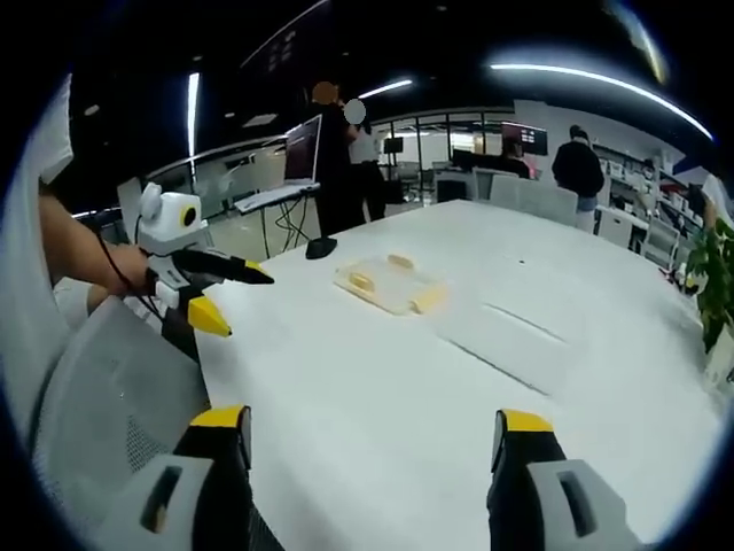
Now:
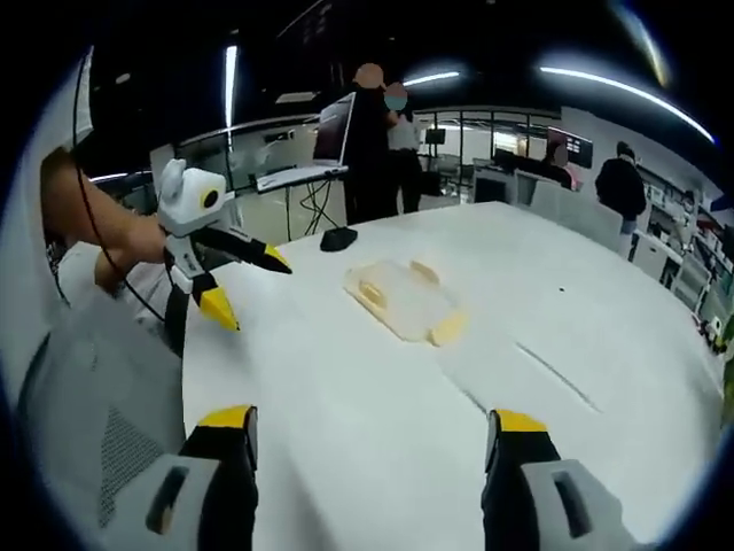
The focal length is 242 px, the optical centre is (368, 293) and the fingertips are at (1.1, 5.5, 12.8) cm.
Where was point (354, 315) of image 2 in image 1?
[346, 302]
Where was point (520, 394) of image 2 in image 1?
[498, 340]
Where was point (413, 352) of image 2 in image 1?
[401, 322]
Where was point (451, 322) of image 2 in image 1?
[430, 295]
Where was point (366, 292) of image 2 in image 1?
[356, 281]
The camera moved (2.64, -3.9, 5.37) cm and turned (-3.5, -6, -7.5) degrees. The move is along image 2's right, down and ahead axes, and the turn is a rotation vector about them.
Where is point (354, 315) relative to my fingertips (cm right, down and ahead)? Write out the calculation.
In image 1: (346, 302)
Lens distortion: small
Corrected for the turn = (346, 302) rotated by (3.5, 6, 7.5) degrees = (371, 286)
Disparity in y = 286 - 315 = -29 px
Pixels from centre = 286 - 293 = -7 px
Depth = (focal length · move down - pixels from centre · move ahead) / disparity = (242 · (-3.9) - (-7) · 5.37) / (-29) = (-943.8 - (-37.59)) / (-29) = -906.21 / (-29) = 31.2 cm
Right of the camera = (x - centre x) · depth / focal length = (354 - 368) · 31.2 / 242 = -1.8 cm
Down from the camera = (y - centre y) · depth / focal length = (315 - 293) · 31.2 / 242 = 2.8 cm
From the fingertips = (right, down, depth) - fingertips = (-1.8, 2.8, 31.2) - (1.1, 5.5, 12.8) = (-2.9, -2.7, 18.4) cm
Between the fingers? no
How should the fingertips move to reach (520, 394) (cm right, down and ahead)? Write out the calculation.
In image 1: (498, 340)
Lens distortion: too large to triangulate
Depth ≈ 19.6 cm
Right of the camera ≈ 15.4 cm
Down from the camera ≈ 10.3 cm
From the fingertips = (right, down, depth) - fingertips = (15.4, 10.3, 19.6) - (1.1, 5.5, 12.8) = (14.3, 4.8, 6.8) cm
Between the fingers? no
